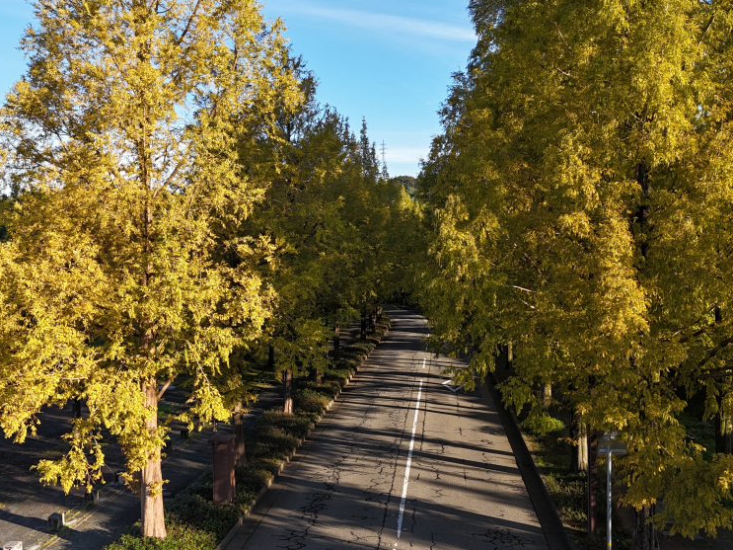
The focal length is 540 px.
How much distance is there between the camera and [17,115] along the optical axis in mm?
11207

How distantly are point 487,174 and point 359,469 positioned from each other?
11011mm

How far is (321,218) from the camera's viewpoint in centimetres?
1889

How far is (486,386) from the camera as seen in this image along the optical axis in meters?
30.4

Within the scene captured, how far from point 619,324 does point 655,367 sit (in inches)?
52.2

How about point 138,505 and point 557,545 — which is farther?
point 138,505

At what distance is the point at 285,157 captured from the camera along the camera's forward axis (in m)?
18.2

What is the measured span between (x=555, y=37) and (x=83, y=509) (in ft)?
57.6

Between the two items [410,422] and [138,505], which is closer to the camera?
[138,505]

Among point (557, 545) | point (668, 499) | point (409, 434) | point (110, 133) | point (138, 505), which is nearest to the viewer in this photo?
point (668, 499)

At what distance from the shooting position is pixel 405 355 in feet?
127

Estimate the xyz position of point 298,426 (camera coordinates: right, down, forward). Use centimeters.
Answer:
(-272, 604, 2167)

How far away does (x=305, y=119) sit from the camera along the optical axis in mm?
21157

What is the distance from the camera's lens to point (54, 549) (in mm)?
13321

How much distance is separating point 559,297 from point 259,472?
11380mm

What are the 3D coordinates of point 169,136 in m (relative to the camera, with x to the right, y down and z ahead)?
(-4.21, -2.95, 11.59)

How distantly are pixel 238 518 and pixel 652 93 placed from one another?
13376 millimetres

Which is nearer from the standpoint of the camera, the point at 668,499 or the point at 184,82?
the point at 668,499

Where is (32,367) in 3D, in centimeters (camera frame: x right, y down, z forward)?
(-580, 161, 944)

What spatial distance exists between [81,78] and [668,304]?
11973 millimetres

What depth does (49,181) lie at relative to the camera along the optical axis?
35.9 ft

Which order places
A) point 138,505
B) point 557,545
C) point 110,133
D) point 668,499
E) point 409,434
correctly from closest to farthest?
point 668,499, point 110,133, point 557,545, point 138,505, point 409,434

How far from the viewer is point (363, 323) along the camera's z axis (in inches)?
1619
